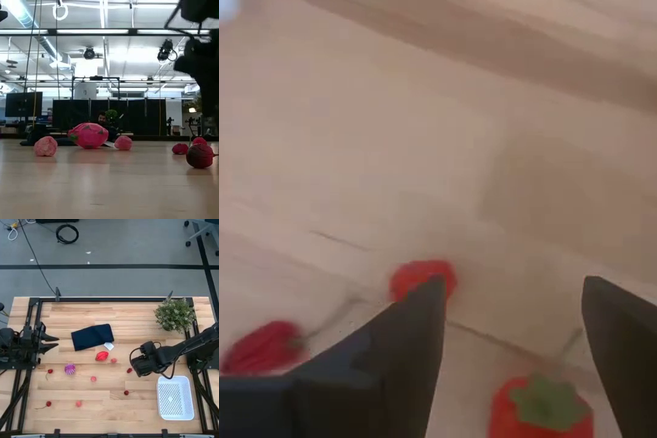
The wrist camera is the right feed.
The side offset from the fingertips to the small strawberry located at (540, 408) works out to 1.4 cm to the right.
Looking through the wrist camera, the vertical separation between the gripper's forward line and the small strawberry located at (540, 408) is 7.5 cm down.
Moving straight along its axis, the tool tip reaches the level of the small strawberry located at (540, 408) after 3.1 cm.
